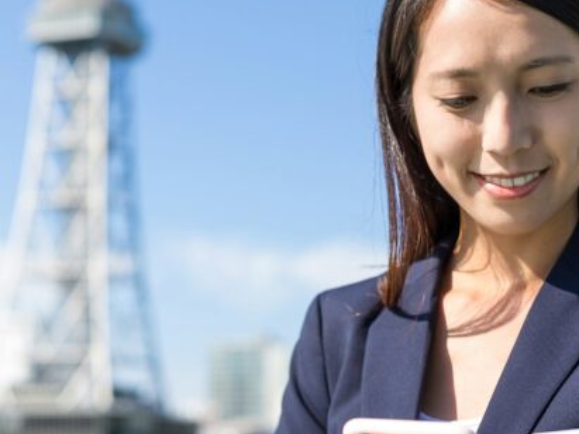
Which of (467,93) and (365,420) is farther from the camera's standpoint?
(467,93)

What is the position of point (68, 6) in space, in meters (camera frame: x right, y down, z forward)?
(-13.55, -12.90, 75.25)

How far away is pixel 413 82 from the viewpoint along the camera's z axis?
1311 millimetres

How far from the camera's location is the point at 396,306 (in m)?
1.37

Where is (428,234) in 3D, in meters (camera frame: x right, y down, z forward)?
(0.17, 0.02, 1.46)

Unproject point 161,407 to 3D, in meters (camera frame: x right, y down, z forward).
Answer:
(-7.67, 11.43, 73.00)

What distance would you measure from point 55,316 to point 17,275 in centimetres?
339

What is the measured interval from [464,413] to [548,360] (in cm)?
13

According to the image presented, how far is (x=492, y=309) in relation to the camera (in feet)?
4.31

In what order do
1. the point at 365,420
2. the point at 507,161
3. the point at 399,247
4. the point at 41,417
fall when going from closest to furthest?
1. the point at 365,420
2. the point at 507,161
3. the point at 399,247
4. the point at 41,417

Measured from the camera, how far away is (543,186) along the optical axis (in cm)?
120

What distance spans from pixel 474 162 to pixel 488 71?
0.32ft

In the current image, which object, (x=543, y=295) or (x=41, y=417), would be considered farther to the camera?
(x=41, y=417)

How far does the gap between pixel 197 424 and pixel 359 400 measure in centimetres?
7850

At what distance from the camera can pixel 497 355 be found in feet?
4.19

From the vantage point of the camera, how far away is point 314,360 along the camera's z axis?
141cm

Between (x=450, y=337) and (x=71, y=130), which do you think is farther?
(x=71, y=130)

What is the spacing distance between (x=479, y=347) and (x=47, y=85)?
76.4 m

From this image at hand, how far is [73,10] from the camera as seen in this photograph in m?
74.9

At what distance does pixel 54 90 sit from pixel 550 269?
3003 inches

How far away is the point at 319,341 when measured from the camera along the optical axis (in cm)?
142

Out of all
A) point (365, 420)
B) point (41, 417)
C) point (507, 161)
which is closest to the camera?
point (365, 420)

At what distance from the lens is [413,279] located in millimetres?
1395
